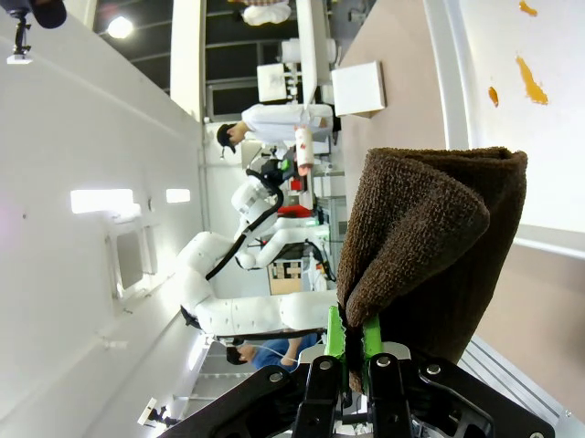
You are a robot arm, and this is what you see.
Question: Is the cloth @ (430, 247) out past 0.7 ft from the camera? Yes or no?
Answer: no

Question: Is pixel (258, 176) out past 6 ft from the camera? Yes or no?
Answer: no

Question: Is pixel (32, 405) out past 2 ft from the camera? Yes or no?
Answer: yes

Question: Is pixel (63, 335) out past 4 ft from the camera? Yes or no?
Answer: yes

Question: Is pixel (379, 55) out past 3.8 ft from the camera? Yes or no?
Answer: no

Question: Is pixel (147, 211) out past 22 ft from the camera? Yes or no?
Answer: no

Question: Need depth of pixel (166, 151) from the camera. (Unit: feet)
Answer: around 13.8 ft

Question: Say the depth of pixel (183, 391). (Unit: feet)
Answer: around 12.5 ft

